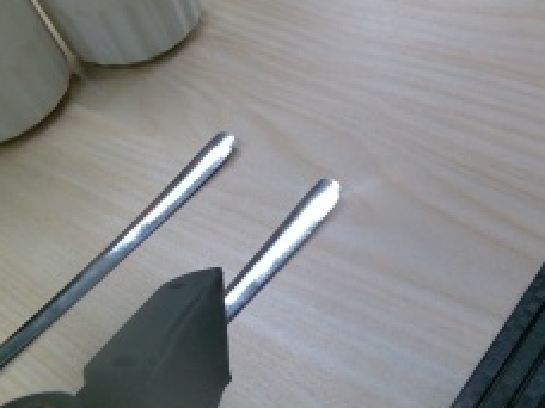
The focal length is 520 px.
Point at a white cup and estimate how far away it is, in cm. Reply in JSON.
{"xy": [123, 22], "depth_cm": 19.9}
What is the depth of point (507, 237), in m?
0.158
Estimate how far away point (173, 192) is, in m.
0.179
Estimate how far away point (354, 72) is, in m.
0.203
